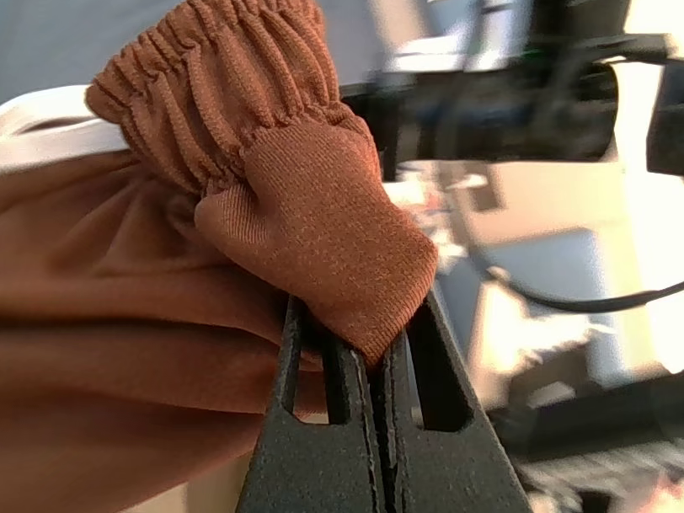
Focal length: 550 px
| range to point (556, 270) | 5 feet |
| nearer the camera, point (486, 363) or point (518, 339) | Point (486, 363) |
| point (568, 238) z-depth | 5 feet |
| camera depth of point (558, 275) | 5 feet |
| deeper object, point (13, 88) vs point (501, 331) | Point (501, 331) |
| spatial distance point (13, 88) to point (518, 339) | 3 feet |
